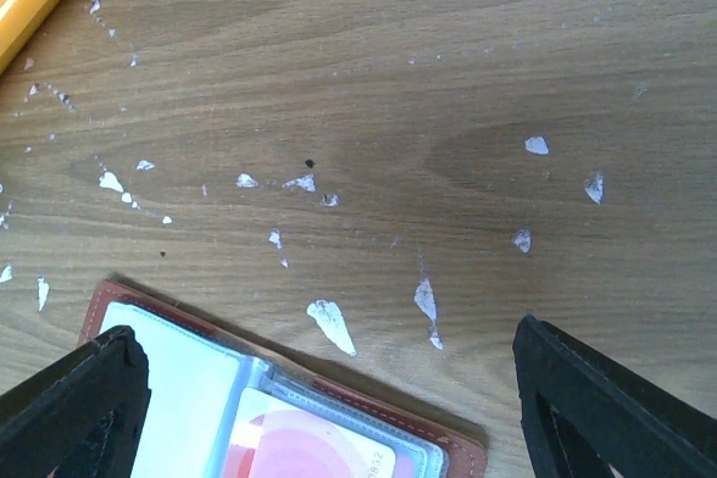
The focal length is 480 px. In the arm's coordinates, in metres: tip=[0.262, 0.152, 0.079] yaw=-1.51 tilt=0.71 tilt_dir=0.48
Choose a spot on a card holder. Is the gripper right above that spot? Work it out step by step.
Card holder: at (235, 411)
Where the gripper would land: (398, 319)
Offset right in the picture ≈ -0.056 m
Offset up in the picture ≈ -0.032 m
Picture right, in the arm's axes = (cos(yaw), sin(yaw)) = (cos(-1.51), sin(-1.51)) = (0.061, -0.998)
Picture up, in the arm's axes = (-sin(yaw), cos(yaw)) = (0.998, 0.061)
Move = offset right · picture right + offset up · picture up = -0.056 · (0.061, -0.998) + (-0.032) · (0.998, 0.061) = (-0.035, 0.054) m
Goal = tip + move = (0.262, 0.152) + (-0.035, 0.054) = (0.227, 0.206) m
Length of the move = √((-0.035)² + 0.054²) = 0.064 m
Lined up (within 0.02 m)? 0.064 ≥ 0.02, so no
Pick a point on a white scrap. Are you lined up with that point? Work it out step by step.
White scrap: at (324, 312)
Where the gripper would land: (398, 319)
Offset right in the picture ≈ -0.027 m
Offset up in the picture ≈ 0.002 m
Picture right, in the arm's axes = (cos(yaw), sin(yaw)) = (cos(-1.51), sin(-1.51)) = (0.061, -0.998)
Picture up, in the arm's axes = (-sin(yaw), cos(yaw)) = (0.998, 0.061)
Move = offset right · picture right + offset up · picture up = -0.027 · (0.061, -0.998) + 0.002 · (0.998, 0.061) = (0.000, 0.027) m
Goal = tip + move = (0.262, 0.152) + (0.000, 0.027) = (0.262, 0.179) m
Length of the move = √(0.000² + 0.027²) = 0.027 m
Lined up (within 0.02 m)? 0.027 ≥ 0.02, so no
